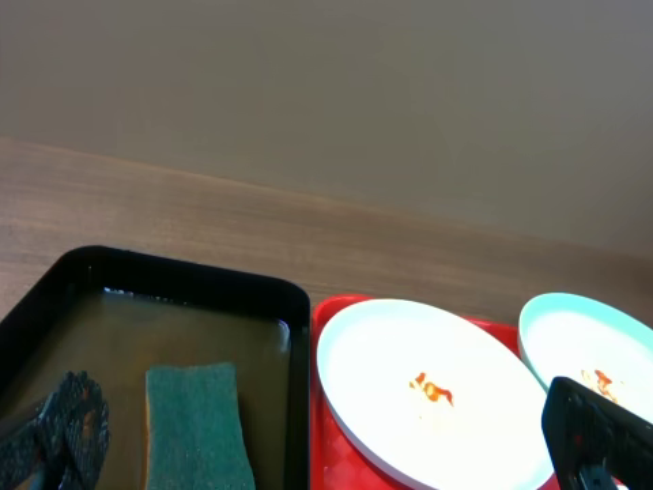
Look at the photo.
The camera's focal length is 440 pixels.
**Coming at the green sponge from the side opposite the gripper: is that from the right or left in the image?**
left

**Suppose I mirror this picture across its horizontal axis. Would the green sponge then appear on the left or right?**
left

**If the plate seen at 588,345 gets towed away from the middle of the image, which side goes first, right or left?**
right

